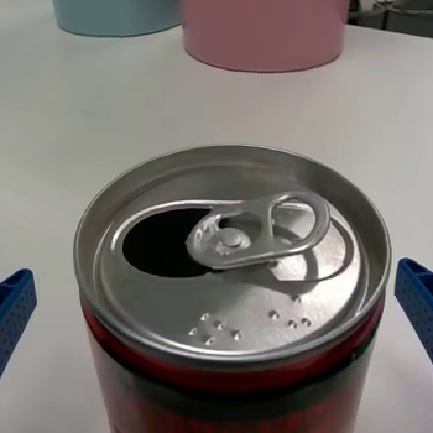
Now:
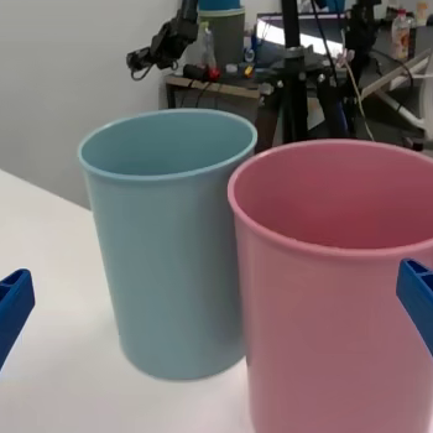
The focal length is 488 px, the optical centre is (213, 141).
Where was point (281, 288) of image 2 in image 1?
out of view
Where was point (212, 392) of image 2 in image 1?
[147, 41]
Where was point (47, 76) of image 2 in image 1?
out of view
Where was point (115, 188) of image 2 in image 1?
out of view
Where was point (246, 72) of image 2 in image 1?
out of view
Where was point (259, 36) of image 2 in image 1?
out of view
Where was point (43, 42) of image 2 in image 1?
out of view
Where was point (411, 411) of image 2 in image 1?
out of view
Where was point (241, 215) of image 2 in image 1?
out of view
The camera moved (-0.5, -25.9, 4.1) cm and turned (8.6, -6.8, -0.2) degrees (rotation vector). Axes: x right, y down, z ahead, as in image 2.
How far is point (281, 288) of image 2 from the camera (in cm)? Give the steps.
Same point in image 1: out of view, so can't triangulate
Depth by eye ~ 30.2 cm
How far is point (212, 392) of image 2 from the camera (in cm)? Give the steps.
Same point in image 1: (147, 41)
Lens distortion: small
Corrected for the turn = (147, 41) rotated by (-8.6, 6.8, 0.2) degrees = (206, 116)
Disparity in y = 116 - 392 = -276 px
Pixels from centre = 116 - 141 = -25 px
Depth = (focal length * move down - pixels from centre * move ahead) / disparity = (488 * (-25.9) - (-25) * 4.1) / (-276) = (-12639.2 - (-102.5)) / (-276) = -12536.7 / (-276) = 45.4 cm
